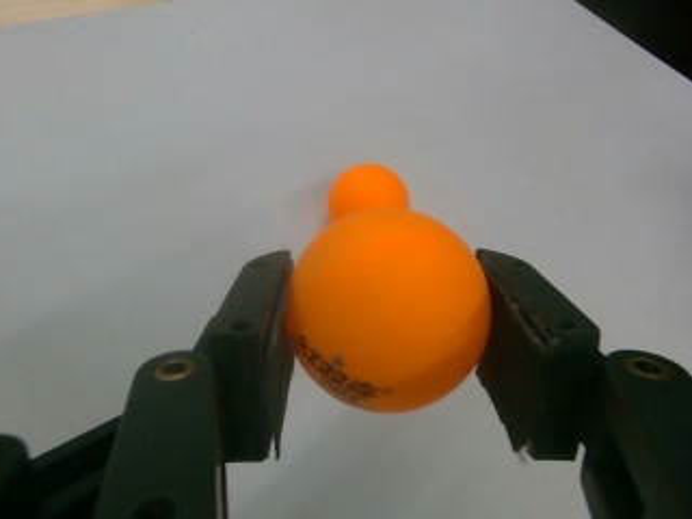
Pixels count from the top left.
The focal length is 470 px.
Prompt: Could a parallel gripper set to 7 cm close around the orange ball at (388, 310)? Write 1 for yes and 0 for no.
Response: 1

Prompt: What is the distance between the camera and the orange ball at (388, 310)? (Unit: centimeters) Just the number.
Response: 7

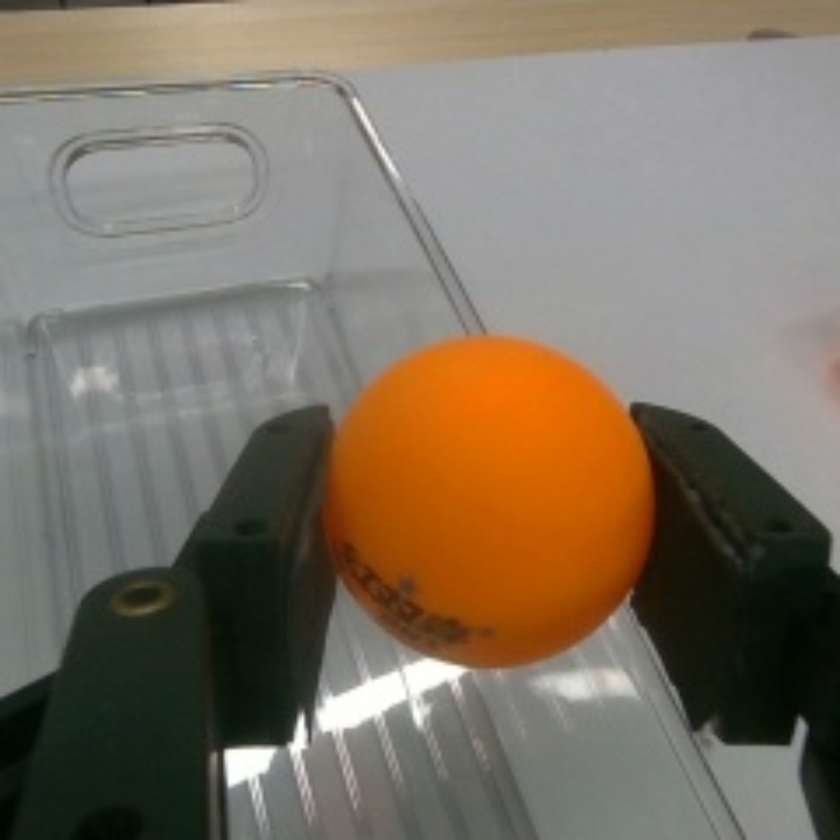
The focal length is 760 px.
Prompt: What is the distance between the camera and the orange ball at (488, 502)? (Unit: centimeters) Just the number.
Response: 7

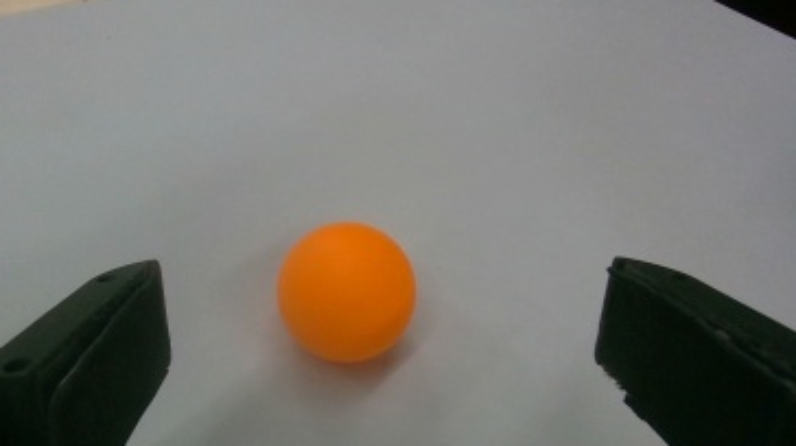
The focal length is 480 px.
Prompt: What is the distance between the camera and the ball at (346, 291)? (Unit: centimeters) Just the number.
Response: 12

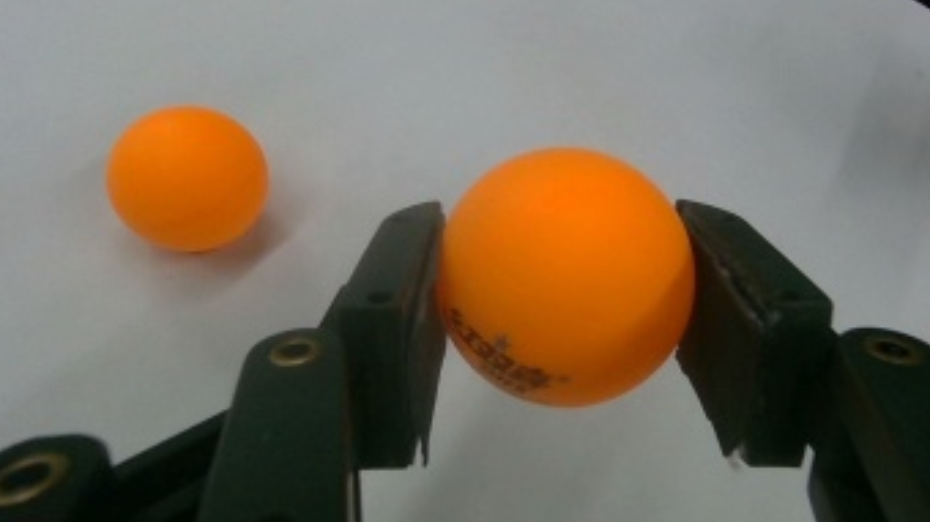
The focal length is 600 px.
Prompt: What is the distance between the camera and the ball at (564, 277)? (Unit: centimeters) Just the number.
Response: 7

